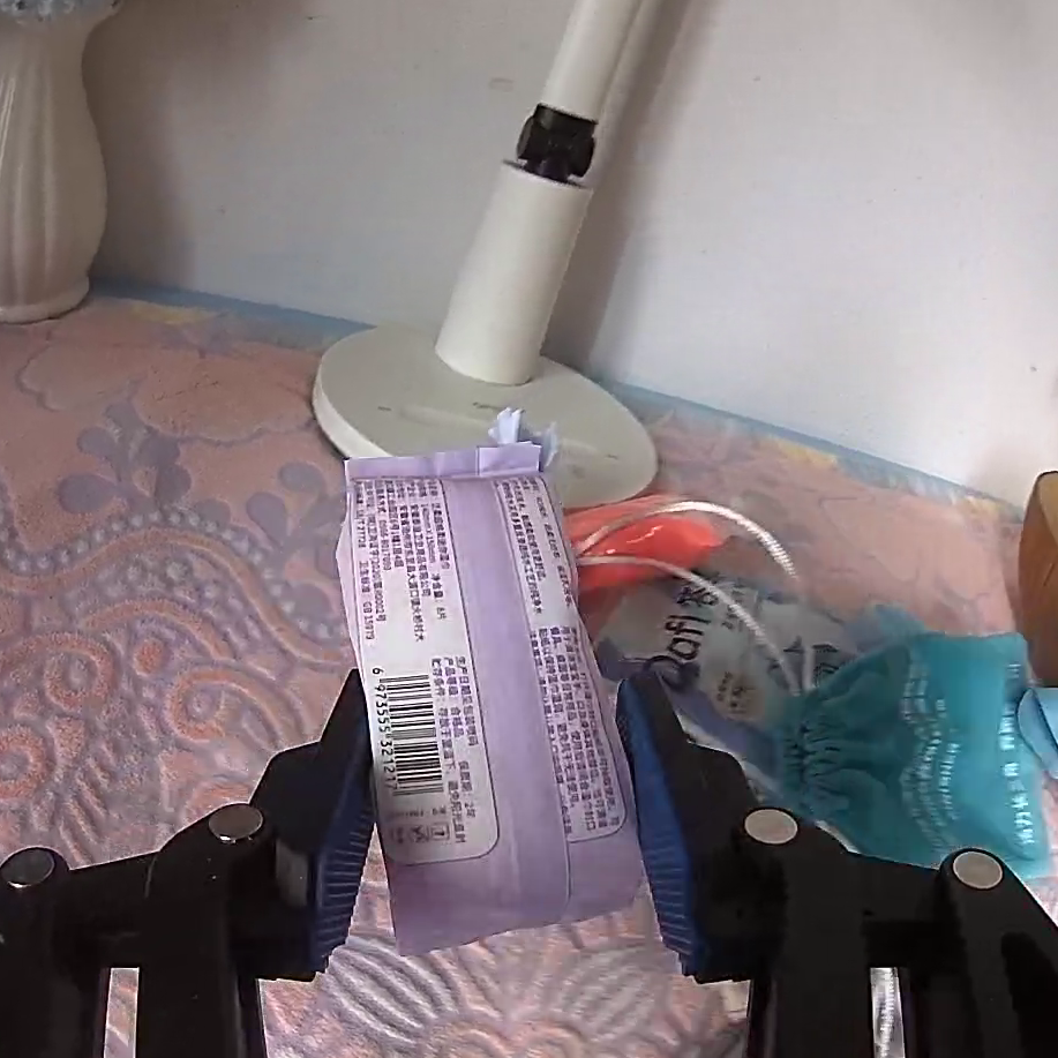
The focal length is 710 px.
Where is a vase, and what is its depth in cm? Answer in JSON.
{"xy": [29, 192], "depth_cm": 25.6}
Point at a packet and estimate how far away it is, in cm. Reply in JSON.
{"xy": [503, 796], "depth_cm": 10.0}
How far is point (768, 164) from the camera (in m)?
0.339
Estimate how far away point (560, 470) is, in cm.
28.0
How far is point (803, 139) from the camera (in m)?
0.328
